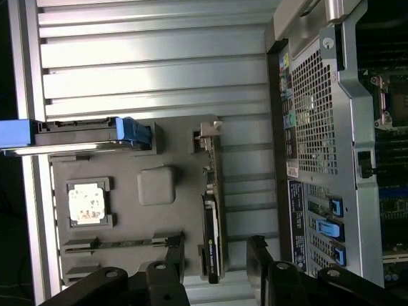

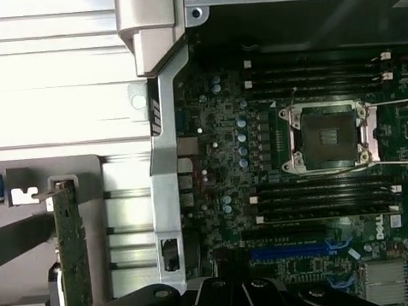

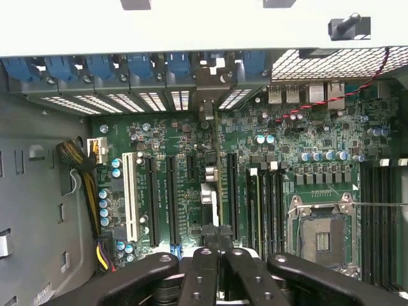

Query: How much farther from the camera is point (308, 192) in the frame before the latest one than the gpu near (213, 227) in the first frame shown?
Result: 0.061 m
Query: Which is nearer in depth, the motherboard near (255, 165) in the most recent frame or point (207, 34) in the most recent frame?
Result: point (207, 34) in the most recent frame
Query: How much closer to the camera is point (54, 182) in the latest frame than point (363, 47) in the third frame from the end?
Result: 0.170 m
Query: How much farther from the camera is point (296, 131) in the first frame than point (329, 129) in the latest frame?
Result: 0.055 m
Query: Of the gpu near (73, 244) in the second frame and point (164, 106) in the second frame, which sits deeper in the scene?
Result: the gpu near (73, 244) in the second frame
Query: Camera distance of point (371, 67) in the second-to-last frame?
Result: 0.348 m
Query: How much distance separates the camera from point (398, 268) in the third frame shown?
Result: 0.273 m
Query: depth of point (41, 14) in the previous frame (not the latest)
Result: 0.372 m
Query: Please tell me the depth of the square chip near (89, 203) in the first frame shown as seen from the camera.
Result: 0.345 m
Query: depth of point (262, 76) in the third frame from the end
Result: 0.373 m
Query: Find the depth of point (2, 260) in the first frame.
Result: 1.196 m
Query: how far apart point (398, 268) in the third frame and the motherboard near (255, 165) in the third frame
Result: 0.197 m
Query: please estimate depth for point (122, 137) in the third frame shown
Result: 0.252 m
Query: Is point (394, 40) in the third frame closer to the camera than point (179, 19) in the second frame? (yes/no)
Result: yes
